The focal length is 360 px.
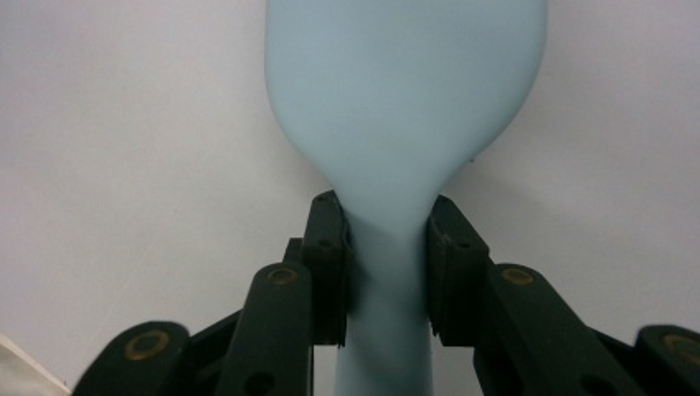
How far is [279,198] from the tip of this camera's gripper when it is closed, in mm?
47

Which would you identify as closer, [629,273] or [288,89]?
[288,89]

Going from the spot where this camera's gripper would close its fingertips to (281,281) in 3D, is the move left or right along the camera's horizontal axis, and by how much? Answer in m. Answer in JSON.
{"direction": "left", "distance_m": 0.022}

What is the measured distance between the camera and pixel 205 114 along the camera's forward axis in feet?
0.471

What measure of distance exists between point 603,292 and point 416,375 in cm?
8.1

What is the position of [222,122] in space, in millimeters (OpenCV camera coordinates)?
(-51, -30, 143)

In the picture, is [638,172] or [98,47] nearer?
[638,172]

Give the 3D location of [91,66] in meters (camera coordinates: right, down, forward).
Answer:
(-0.109, -0.055, 0.150)

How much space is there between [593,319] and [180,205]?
162 mm

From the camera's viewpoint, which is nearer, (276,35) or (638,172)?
(276,35)

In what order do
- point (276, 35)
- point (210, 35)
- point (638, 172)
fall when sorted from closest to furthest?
point (276, 35), point (638, 172), point (210, 35)

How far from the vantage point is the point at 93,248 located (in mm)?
157

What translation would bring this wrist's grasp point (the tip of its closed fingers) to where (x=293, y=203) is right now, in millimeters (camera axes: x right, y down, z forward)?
(-31, -4, 28)

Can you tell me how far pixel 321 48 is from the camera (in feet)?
0.269

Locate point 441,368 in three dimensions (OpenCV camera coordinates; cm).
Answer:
(3.5, 6.5, 13.5)

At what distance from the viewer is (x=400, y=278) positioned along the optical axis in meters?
0.086

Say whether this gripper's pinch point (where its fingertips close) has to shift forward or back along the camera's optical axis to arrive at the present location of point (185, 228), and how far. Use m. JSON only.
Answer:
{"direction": "forward", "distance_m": 0.036}

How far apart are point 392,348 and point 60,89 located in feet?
0.566

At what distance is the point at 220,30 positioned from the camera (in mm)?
140

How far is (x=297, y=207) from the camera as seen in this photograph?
140mm

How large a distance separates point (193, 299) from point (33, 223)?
84 millimetres

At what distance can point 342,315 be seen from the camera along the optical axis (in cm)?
7.7

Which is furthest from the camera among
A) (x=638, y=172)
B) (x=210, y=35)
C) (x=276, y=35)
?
(x=210, y=35)

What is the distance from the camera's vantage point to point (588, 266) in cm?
12.4

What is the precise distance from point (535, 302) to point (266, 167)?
107 millimetres

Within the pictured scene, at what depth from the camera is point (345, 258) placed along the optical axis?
77 millimetres

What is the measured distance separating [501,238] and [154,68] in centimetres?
15.1
